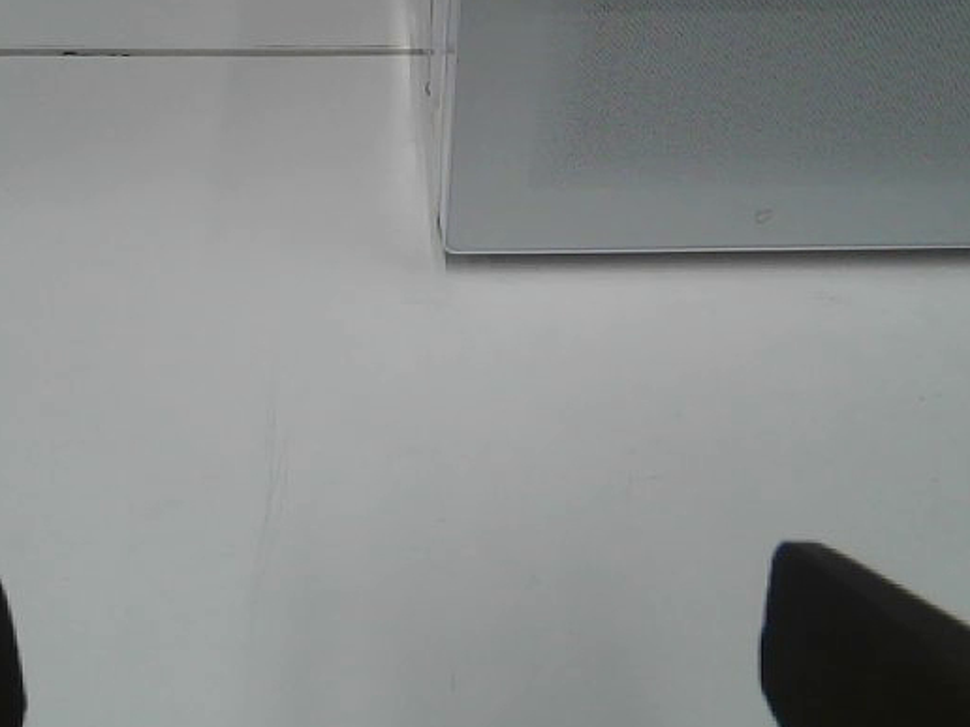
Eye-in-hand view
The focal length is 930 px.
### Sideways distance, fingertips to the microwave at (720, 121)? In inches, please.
right: 6.8 inches

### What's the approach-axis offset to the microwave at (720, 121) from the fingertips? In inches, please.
15.6 inches

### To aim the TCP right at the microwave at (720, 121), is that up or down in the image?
up

